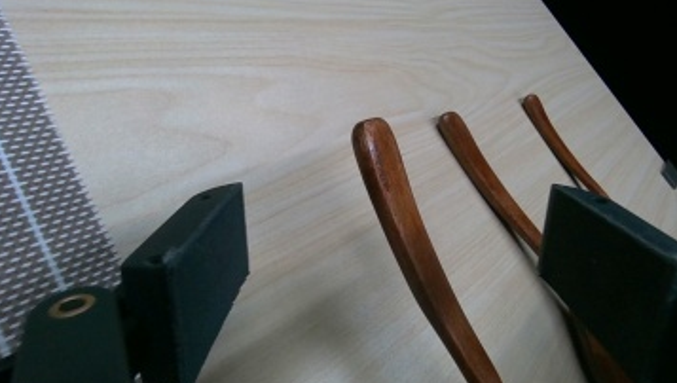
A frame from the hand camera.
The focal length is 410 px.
**Question:** Figure out the depth difference between the point at [476, 192] and the closer point at [311, 300]
A) 326 millimeters
B) 156 millimeters
C) 75 millimeters
**Answer:** C) 75 millimeters

**Question:** Given the point at [545, 80] and the handle located at [402, 217], return the one closer to the camera.
A) the handle located at [402, 217]
B) the point at [545, 80]
**Answer:** A) the handle located at [402, 217]

**Question:** Length of the straight line joining the handle located at [402, 217] and the point at [184, 137]?
A) 37 millimeters
B) 74 millimeters
**Answer:** B) 74 millimeters

